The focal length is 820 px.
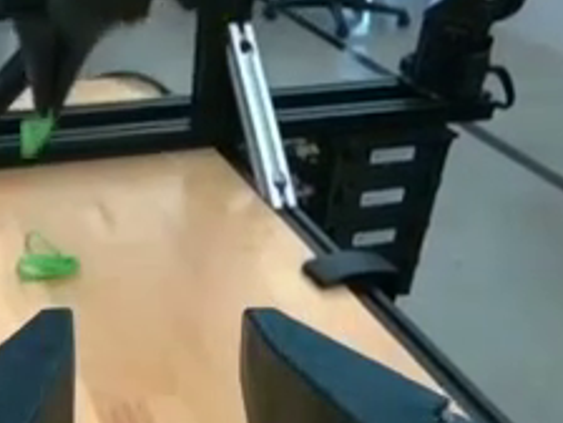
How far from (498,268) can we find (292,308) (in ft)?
5.674

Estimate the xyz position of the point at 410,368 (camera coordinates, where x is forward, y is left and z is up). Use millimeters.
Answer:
(474, -67, -86)

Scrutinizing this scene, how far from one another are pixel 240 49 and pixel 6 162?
0.204 m

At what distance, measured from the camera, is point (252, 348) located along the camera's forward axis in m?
0.107

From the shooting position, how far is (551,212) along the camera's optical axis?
247.2 centimetres

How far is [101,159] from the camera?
2.132ft

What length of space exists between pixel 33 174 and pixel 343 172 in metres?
0.284

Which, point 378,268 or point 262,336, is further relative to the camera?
point 378,268

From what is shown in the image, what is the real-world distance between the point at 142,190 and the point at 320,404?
0.543m

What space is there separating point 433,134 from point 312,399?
0.719 meters

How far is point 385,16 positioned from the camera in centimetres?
387.2

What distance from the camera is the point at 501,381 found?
1.758 metres

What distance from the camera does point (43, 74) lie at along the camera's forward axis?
0.429 m

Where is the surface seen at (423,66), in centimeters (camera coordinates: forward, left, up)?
(79.7, -12.3, 13.3)

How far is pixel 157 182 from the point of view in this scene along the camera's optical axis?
627 mm

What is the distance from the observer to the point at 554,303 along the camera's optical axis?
2.054 meters

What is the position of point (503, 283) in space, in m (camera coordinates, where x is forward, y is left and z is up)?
(2.102, -0.506, -0.170)

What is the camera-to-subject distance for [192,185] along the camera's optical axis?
2.068ft

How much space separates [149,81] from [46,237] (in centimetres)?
28.4
